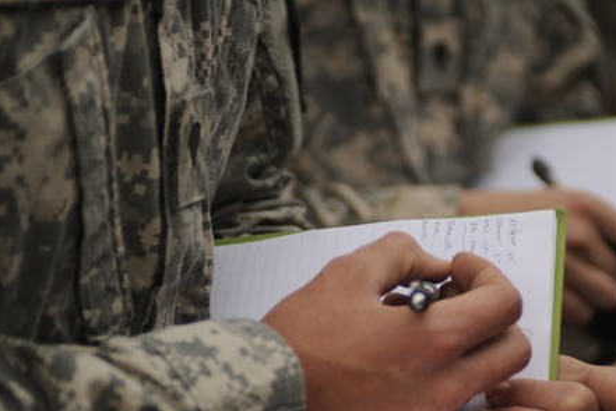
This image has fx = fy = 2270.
the notebook page at <437, 236> depth from viewpoint = 4.0 feet
